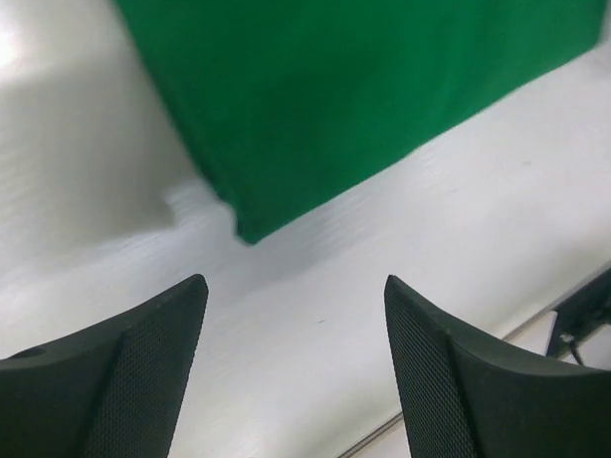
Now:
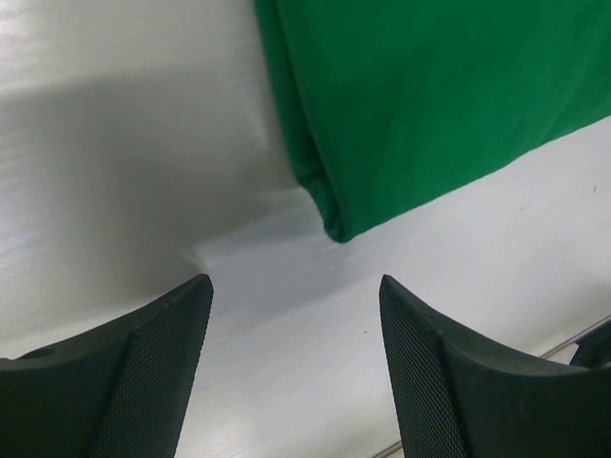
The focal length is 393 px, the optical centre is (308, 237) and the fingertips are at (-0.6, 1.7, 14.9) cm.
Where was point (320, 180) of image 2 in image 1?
[221, 197]
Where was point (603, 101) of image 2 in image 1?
[482, 92]
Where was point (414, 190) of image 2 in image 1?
[307, 193]
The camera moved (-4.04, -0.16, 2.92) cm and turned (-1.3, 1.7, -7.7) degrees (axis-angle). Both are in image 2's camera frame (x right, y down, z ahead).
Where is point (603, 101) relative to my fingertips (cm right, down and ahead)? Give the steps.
Match in image 1: (482, 92)
Lens distortion: small
Without the rotation = (482, 92) rotated by (1.3, -1.7, 7.7) degrees = (488, 108)
Shift in x = 488 - 603 = -115 px
Pixels from centre = 488 - 308 = 180 px
Depth = (focal length · move right - pixels from centre · move ahead) / shift = (393 · (-4.04) - 180 · 2.92) / (-115) = (-1587.72 - 525.6) / (-115) = -2113.32 / (-115) = 18.4 cm
Right of the camera ≈ 14.0 cm
Down from the camera ≈ -6.5 cm
Offset = (right, down, depth) - fingertips = (14.0, -6.5, 18.4) - (-0.6, 1.7, 14.9) = (14.6, -8.2, 3.5) cm
Between the fingers? no
